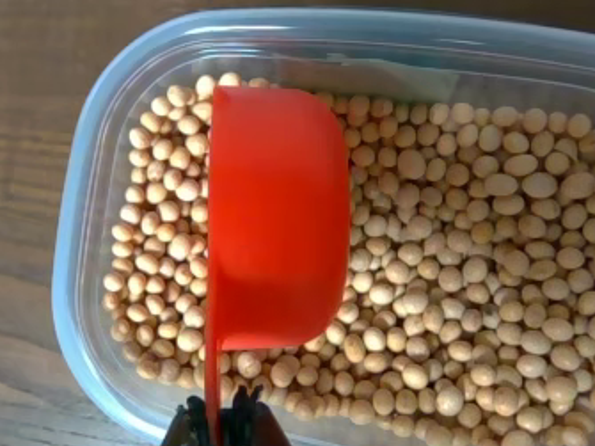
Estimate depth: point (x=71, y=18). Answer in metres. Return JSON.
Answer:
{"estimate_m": 0.229}
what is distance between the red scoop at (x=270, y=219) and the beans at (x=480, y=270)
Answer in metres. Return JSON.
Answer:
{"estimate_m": 0.091}
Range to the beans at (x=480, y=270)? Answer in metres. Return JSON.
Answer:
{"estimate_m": 0.170}
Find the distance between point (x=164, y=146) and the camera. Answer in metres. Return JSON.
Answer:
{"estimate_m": 0.164}
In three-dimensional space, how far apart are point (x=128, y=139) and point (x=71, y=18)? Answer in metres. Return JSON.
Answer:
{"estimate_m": 0.103}
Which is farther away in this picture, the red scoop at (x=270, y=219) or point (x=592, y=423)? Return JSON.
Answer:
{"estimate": "point (x=592, y=423)"}
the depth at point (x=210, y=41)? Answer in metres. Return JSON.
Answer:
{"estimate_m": 0.152}
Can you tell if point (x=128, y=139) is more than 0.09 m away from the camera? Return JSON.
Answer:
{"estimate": true}
